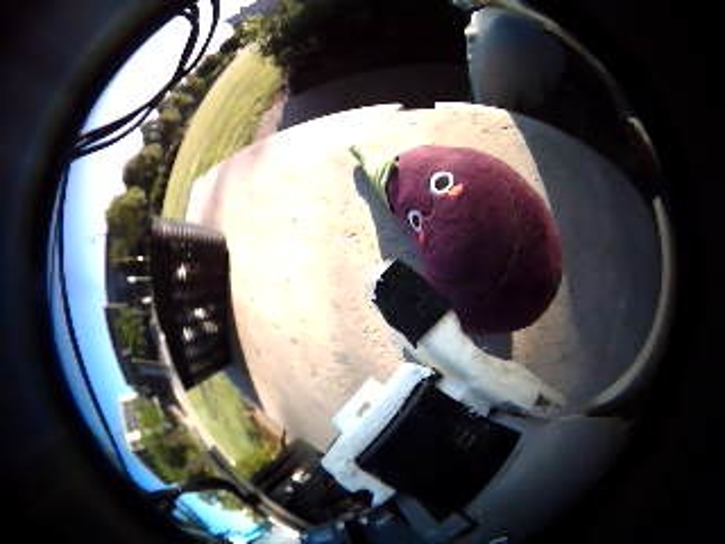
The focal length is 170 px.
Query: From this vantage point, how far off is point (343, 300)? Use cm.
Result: 18.0 centimeters.
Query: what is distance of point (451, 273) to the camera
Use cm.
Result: It's 7.6 centimeters away.
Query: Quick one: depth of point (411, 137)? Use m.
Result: Depth: 0.148 meters.
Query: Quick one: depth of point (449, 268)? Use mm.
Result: It's 76 millimeters away.
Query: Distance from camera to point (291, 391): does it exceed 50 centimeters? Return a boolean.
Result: False
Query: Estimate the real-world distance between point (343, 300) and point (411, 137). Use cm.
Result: roughly 18.8 centimeters
